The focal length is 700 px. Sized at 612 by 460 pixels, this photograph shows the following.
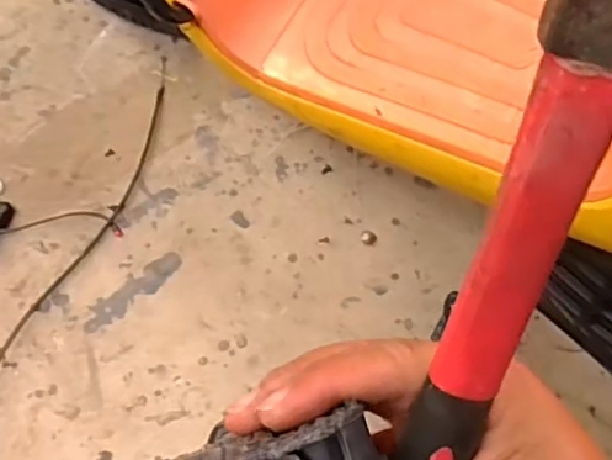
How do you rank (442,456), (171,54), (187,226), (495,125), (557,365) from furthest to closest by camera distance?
(171,54)
(187,226)
(557,365)
(495,125)
(442,456)

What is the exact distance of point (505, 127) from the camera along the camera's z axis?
66.7 centimetres

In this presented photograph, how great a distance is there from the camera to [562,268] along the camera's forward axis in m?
0.798

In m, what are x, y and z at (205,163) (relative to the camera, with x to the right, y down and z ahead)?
(-0.143, -0.094, 1.021)

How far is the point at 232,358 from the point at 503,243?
2.462ft

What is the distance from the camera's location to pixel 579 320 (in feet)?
2.682

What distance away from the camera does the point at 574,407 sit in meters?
0.854

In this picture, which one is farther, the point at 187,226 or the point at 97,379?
the point at 187,226

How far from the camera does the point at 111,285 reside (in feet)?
3.096

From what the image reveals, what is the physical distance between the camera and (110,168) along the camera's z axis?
1029 mm

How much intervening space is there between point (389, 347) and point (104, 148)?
897 millimetres

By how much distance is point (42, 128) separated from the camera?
41.91 inches

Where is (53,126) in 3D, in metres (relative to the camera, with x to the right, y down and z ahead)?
(-0.370, -0.151, 1.065)

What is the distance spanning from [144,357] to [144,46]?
0.500 m

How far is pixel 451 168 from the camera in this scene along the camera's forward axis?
0.683 metres

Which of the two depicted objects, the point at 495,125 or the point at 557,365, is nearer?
the point at 495,125

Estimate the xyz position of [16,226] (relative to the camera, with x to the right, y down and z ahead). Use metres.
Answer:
(-0.393, -0.003, 0.983)

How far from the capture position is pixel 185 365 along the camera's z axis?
35.07 inches

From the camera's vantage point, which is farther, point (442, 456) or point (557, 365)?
point (557, 365)

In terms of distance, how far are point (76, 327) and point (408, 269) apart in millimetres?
435

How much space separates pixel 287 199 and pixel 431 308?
25.2cm

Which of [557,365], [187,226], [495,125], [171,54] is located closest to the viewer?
[495,125]

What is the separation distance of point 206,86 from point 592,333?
0.652 meters
